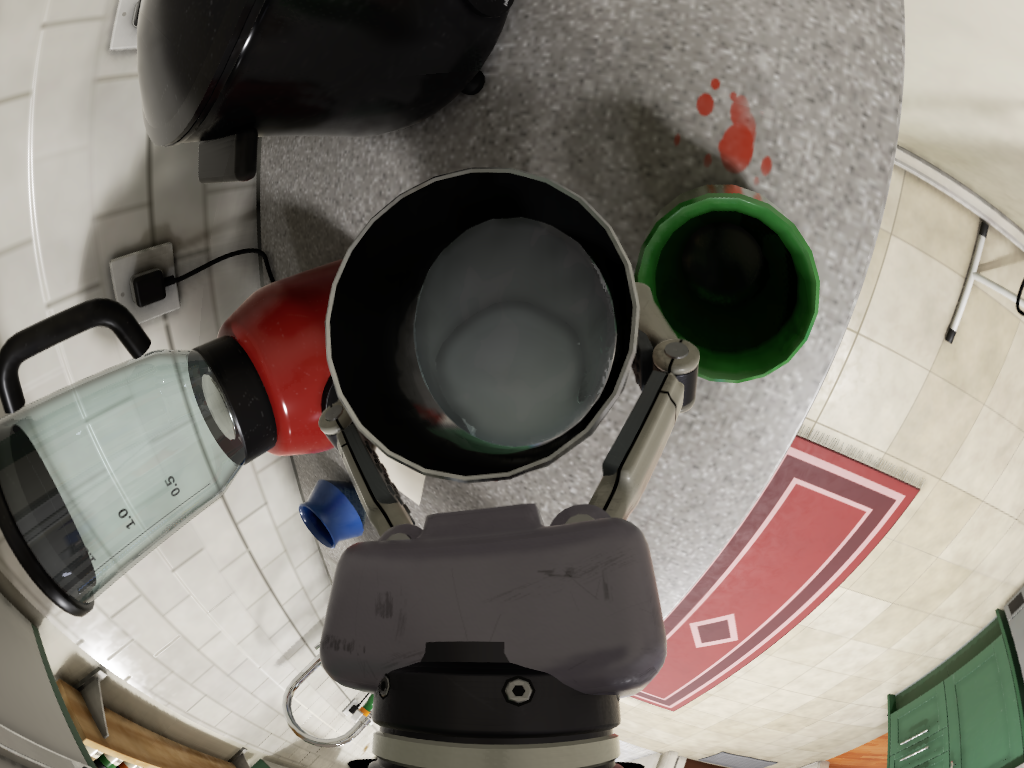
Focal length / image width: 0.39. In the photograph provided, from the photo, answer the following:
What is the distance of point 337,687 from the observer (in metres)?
1.026

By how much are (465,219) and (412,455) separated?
2.73 inches

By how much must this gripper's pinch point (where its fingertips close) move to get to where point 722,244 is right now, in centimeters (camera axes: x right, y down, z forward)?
(13.2, -7.1, 8.2)

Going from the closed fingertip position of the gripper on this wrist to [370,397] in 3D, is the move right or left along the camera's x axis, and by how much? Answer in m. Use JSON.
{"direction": "left", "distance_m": 0.034}

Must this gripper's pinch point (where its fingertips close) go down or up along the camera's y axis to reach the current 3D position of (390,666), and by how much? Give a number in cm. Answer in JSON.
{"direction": "down", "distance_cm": 5.5}

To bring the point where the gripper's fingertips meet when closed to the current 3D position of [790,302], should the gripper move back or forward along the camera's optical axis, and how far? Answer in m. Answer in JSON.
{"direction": "forward", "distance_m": 0.050}

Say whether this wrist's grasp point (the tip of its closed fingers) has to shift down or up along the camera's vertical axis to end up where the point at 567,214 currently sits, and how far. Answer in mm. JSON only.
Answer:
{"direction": "up", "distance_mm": 28}

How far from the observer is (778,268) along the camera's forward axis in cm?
18.8

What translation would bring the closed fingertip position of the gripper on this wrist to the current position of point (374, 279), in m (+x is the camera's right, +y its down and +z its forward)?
(-0.036, -0.015, -0.023)

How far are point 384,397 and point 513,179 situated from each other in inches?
2.70

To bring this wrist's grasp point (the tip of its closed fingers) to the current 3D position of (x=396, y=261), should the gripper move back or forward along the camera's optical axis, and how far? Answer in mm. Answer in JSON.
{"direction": "back", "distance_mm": 18}

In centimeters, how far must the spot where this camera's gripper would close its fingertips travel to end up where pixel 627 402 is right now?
18.7

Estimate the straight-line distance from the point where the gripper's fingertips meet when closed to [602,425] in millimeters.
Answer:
200

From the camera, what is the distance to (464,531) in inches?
2.50

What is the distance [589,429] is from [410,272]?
7.8cm

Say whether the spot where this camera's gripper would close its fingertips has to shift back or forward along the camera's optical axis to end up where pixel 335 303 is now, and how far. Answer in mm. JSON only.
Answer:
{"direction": "back", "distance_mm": 37}

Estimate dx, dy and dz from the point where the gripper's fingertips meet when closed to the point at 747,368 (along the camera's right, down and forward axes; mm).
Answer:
(106, 8, 24)

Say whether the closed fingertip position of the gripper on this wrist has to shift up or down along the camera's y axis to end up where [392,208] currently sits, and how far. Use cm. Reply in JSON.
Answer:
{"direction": "up", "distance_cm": 2.9}

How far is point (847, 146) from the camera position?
0.147 m

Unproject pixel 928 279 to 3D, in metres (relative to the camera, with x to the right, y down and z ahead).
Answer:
(1.165, -0.292, 0.650)
